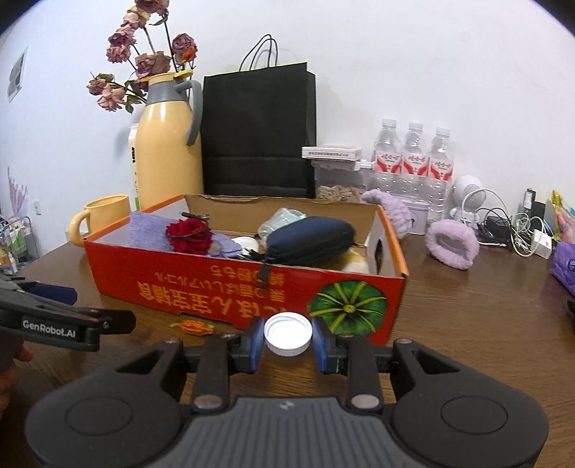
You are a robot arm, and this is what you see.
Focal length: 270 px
| farther from viewpoint the point at (x=479, y=406) vs the red cardboard box at (x=230, y=284) | red cardboard box at (x=230, y=284) |
| greater camera distance (the point at (x=188, y=280), the point at (x=64, y=316)) | point at (x=188, y=280) |
| the point at (x=255, y=39) distance from lens (mm) | 510 |
| distance the point at (x=188, y=280) to the point at (x=255, y=39) (mm) | 654 |
| point-to-point distance the red cardboard box at (x=230, y=284)–the point at (x=112, y=227) (mm) | 202 |
| the point at (x=408, y=134) to the round white plastic cap at (x=288, y=333) dist (mm) | 569 |
| viewer distance to the round white plastic cap at (x=288, y=333) (mm) | 136 |
